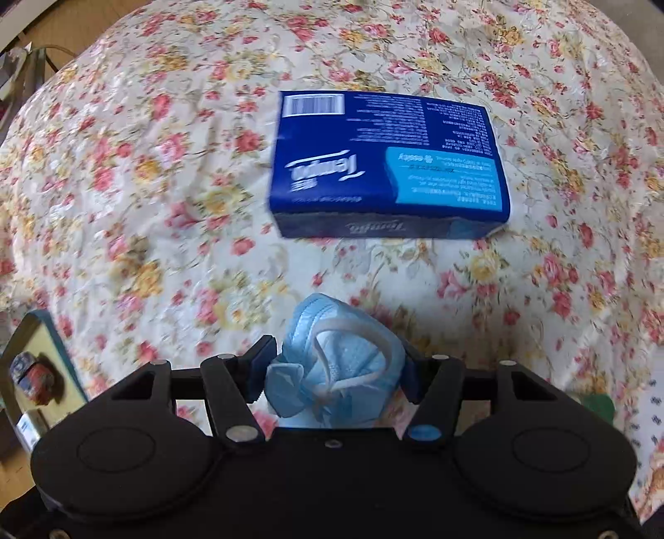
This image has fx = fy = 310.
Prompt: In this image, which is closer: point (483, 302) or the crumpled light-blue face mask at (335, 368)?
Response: crumpled light-blue face mask at (335, 368)

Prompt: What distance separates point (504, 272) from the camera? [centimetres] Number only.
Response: 21.9

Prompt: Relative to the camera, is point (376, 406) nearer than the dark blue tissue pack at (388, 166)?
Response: yep

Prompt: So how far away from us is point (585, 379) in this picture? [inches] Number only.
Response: 8.1

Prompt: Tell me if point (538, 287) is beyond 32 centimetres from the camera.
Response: nope

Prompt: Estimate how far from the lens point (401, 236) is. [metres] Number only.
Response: 0.217

